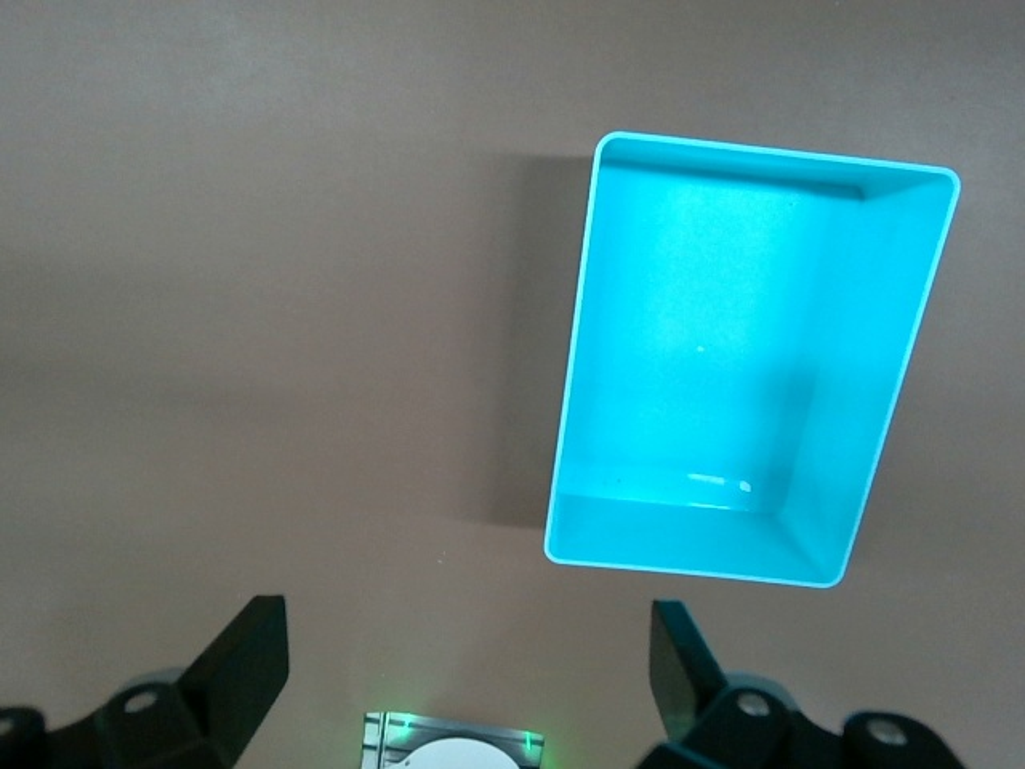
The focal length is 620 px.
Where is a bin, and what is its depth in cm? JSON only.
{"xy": [723, 386], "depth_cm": 55.0}
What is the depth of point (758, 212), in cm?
50.6
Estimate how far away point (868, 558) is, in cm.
60.0
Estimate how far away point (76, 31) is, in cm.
47.6
